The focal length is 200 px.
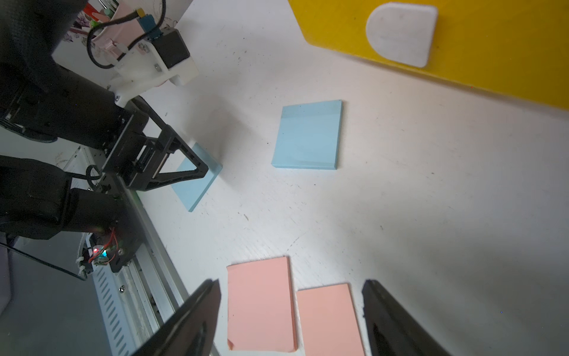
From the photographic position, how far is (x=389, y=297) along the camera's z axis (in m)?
0.080

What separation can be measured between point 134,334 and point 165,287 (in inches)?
2.78

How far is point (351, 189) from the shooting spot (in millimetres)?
204

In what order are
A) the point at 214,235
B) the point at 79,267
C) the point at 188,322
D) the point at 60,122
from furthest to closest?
the point at 79,267, the point at 214,235, the point at 60,122, the point at 188,322

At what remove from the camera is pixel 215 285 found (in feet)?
0.299

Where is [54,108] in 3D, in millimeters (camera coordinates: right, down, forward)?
(-189, -52, 163)

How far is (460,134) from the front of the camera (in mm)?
179

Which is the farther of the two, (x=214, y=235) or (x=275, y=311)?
(x=214, y=235)

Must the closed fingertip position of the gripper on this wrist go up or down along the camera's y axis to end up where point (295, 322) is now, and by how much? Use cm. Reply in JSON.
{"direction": "down", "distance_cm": 7.9}

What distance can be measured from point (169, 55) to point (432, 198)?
0.922 feet

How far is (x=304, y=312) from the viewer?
0.189m

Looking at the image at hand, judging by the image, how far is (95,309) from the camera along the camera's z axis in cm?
30.9

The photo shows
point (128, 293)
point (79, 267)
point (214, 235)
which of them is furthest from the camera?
point (79, 267)

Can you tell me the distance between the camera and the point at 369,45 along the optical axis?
0.494 feet

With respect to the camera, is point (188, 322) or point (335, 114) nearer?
point (188, 322)

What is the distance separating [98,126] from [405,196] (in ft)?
0.964

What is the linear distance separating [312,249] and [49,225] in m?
0.353

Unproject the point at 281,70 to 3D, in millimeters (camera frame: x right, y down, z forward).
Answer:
(-7, -146, 293)

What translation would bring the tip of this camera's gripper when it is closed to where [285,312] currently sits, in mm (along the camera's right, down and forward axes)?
(-1, 74, 101)

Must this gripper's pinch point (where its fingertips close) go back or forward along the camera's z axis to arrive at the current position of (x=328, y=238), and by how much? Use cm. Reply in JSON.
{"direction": "forward", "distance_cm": 10.5}

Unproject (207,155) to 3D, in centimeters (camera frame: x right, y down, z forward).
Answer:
(-12.1, -3.1, 30.7)

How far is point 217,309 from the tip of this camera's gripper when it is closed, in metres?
0.035

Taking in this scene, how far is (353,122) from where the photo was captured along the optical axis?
22.4 cm

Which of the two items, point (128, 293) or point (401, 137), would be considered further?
point (128, 293)

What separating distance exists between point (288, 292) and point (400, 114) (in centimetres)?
20.2

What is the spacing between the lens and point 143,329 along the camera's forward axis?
26.0cm

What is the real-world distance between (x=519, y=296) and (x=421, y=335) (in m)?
0.146
